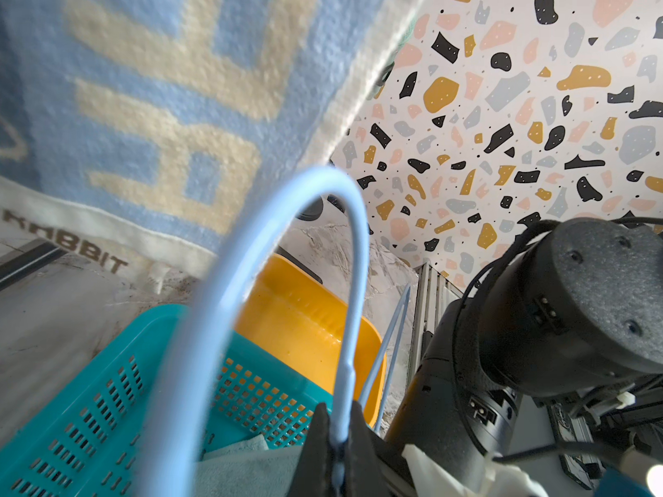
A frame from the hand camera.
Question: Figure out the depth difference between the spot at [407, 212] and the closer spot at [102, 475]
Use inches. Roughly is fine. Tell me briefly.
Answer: I'd say 18 inches.

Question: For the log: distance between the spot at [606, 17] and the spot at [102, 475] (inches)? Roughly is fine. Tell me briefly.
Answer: 34 inches

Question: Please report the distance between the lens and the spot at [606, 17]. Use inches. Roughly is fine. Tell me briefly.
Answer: It's about 18 inches away.

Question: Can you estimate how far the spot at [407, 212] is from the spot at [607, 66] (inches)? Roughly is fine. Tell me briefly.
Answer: That's roughly 16 inches.

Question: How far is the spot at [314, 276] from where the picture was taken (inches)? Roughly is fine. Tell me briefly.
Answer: The depth is 20 inches.

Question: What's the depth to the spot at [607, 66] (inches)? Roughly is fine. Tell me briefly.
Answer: Its depth is about 19 inches.

